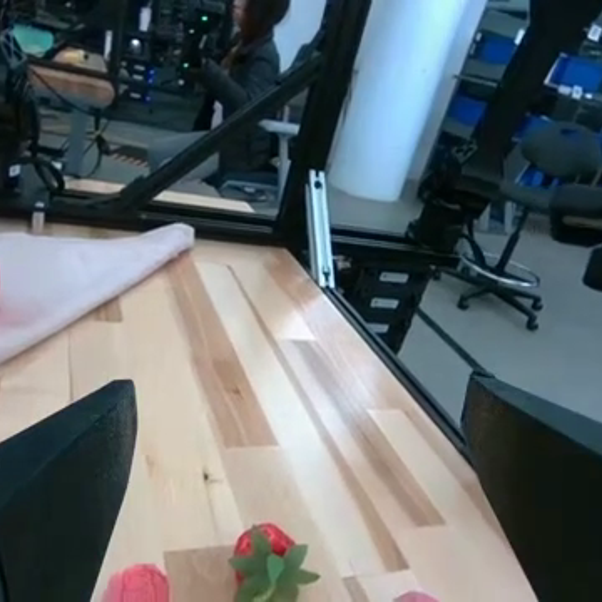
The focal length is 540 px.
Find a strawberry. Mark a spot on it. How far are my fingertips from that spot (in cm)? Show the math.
Where the fingertips would meet: at (296, 401), depth ~ 11.0 cm
Strawberry: at (268, 554), depth ~ 25.0 cm
Forward = object depth - fingertip depth = 25.0 - 11.0 = 14.0 cm
Right of the fingertips ~ 0.0 cm
Down from the fingertips ~ 9.6 cm
Straight-line distance = sqrt(forward**2 + right**2 + down**2) = sqrt(14.0**2 + 0.0**2 + 9.6**2) = 17.0 cm
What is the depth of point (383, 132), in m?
4.729
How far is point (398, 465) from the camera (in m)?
0.375
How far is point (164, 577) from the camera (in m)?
0.236
